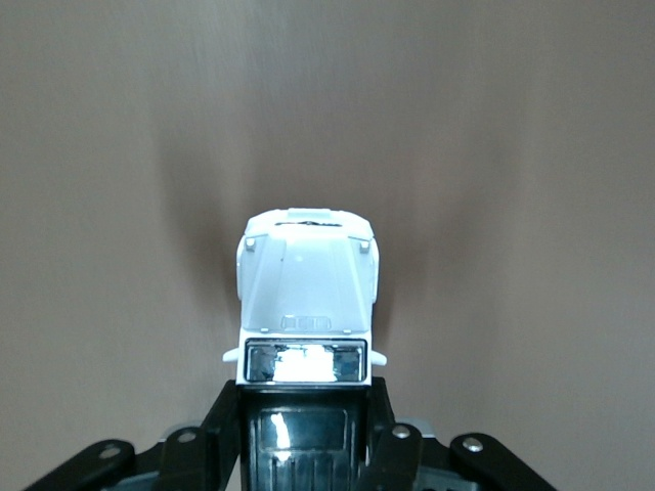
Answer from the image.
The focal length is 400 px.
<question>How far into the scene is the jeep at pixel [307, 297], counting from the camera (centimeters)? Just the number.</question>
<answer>13.4</answer>
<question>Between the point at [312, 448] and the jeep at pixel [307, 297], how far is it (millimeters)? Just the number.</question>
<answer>51</answer>
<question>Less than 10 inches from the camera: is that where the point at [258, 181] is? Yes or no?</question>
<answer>yes</answer>
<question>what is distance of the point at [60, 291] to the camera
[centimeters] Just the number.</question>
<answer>16.3</answer>
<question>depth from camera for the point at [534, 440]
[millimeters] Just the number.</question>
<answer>197</answer>
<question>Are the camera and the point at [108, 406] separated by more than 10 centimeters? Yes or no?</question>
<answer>yes</answer>
